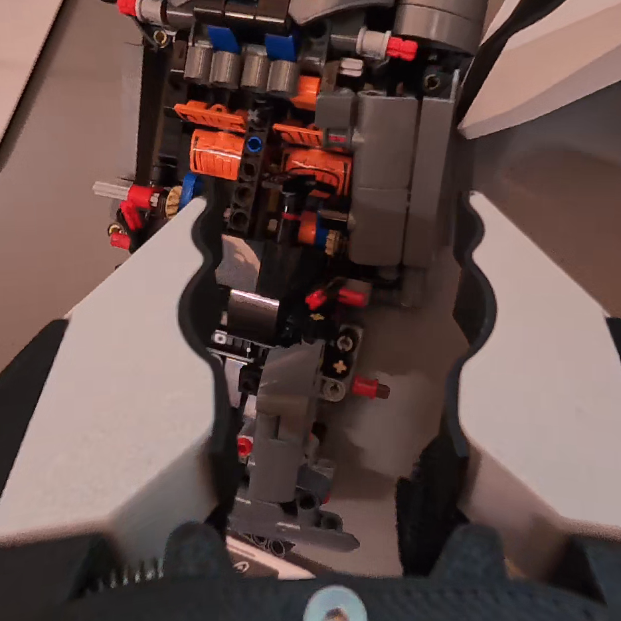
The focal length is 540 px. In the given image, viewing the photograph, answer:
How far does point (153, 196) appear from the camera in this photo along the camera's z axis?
16.7cm

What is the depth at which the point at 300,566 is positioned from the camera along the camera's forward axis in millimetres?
225

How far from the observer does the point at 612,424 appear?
0.072 meters

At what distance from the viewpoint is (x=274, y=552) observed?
221 mm

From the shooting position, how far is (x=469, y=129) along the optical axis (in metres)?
0.136

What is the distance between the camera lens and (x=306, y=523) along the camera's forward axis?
188 mm

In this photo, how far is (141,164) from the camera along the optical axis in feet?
0.592
